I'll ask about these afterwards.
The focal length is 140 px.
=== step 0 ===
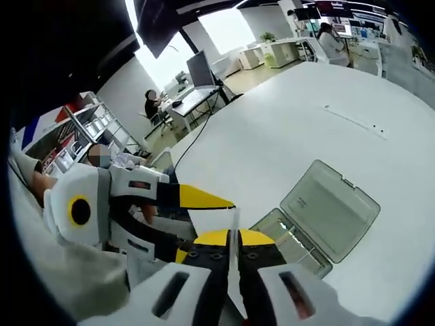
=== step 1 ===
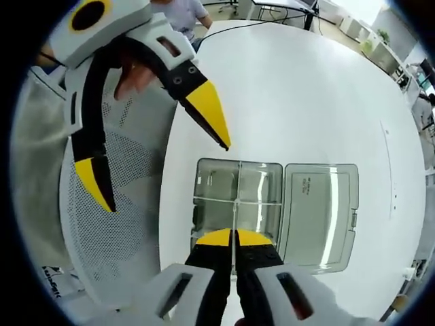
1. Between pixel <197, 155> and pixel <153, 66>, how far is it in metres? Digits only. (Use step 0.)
3.90
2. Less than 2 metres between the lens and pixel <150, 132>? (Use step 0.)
no
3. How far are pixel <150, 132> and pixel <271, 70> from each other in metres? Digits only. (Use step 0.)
3.80
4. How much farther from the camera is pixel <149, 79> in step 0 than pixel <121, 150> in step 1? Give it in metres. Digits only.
2.73
